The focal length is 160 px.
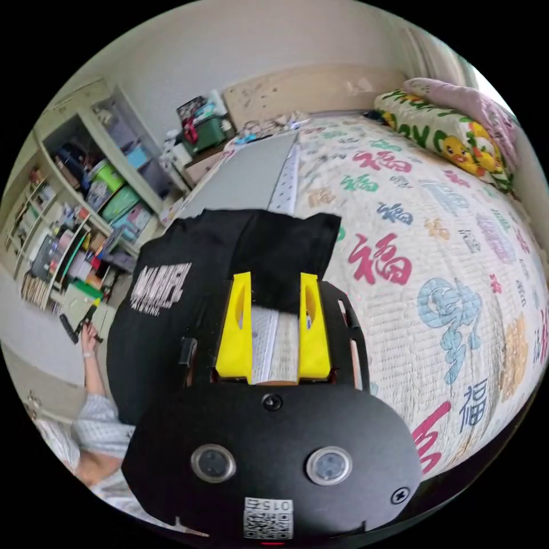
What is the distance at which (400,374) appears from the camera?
0.552ft

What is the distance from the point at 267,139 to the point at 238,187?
777 millimetres

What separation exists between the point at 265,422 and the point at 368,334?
0.229 m

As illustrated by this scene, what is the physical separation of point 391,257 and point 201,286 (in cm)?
39.3

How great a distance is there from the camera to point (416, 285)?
0.212m

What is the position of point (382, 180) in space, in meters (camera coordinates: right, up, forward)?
(0.316, 0.287, 0.360)

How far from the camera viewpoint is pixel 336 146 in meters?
0.570

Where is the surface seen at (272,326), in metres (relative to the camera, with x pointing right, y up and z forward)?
(-0.004, -0.081, 0.263)

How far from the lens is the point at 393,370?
17.5 cm

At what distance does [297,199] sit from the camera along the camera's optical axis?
1.361 feet

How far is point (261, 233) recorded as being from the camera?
36.1cm

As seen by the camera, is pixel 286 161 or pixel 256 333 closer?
pixel 256 333

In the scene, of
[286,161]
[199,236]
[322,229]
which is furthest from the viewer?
[286,161]

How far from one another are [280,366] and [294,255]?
198 mm

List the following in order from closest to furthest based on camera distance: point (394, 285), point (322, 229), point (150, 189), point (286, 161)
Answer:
1. point (394, 285)
2. point (322, 229)
3. point (286, 161)
4. point (150, 189)

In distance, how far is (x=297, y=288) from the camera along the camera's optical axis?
0.269 m

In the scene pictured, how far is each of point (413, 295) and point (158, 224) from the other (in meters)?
2.749

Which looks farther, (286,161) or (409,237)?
(286,161)

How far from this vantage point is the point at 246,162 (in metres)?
0.735

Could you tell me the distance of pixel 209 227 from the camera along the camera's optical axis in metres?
0.445

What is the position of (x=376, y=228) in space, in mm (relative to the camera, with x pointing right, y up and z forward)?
(214, 105, 291)

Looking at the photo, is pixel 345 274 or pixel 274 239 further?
pixel 274 239

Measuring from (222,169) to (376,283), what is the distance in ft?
3.267
